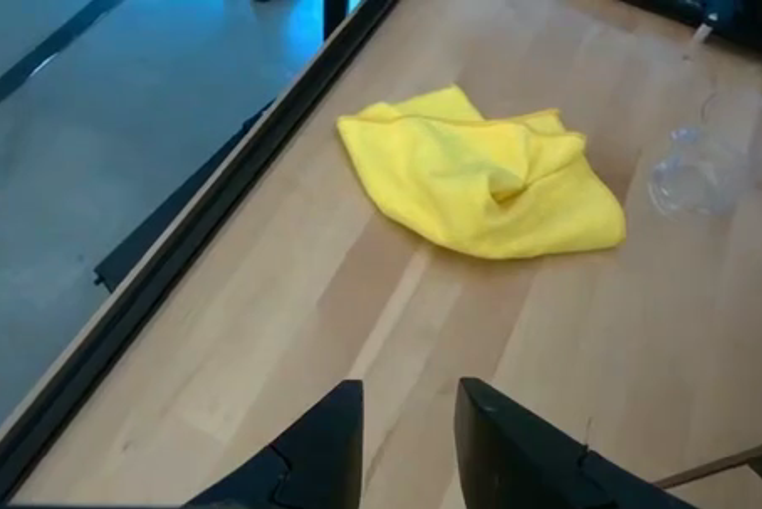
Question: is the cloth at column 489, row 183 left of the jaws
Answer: no

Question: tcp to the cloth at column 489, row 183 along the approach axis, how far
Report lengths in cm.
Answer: roughly 31.8 centimeters

